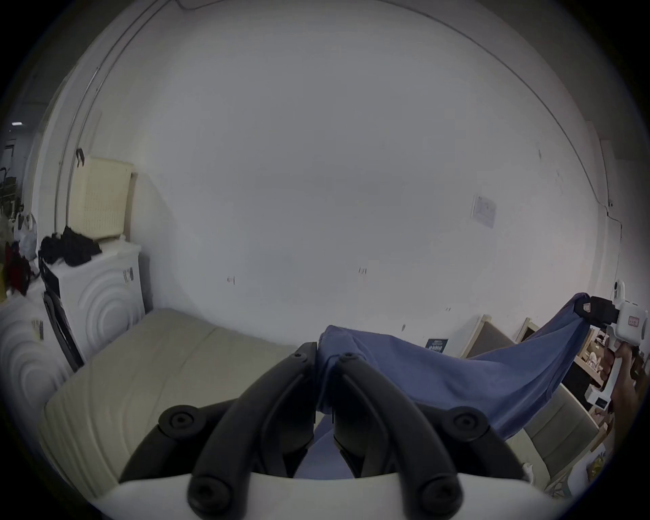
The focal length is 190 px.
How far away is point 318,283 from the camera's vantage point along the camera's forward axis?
92.7 cm

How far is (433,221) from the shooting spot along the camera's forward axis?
0.874 metres

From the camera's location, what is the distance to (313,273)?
3.006ft

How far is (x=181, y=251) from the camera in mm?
875

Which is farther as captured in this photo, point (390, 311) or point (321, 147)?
point (390, 311)

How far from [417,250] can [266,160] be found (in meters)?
0.856

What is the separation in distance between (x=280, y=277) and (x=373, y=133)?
83.2 cm

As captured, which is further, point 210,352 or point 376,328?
point 376,328

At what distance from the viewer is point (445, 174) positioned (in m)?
0.820

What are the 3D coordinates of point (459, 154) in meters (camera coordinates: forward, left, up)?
(0.791, -0.747, 0.592)

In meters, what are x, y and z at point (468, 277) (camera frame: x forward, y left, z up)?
(0.949, -0.861, -0.103)

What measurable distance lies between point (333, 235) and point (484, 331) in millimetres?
1147

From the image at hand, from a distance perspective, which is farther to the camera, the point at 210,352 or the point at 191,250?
the point at 191,250

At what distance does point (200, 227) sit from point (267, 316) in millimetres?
584

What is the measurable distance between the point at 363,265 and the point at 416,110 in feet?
2.920

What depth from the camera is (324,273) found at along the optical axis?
3.010ft

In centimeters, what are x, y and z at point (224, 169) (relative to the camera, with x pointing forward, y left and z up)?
(79.3, 49.3, 44.7)

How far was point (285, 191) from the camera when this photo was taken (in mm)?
830

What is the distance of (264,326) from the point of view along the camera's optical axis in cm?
97.2

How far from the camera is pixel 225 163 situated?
787 mm

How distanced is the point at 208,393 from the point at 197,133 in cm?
122.2
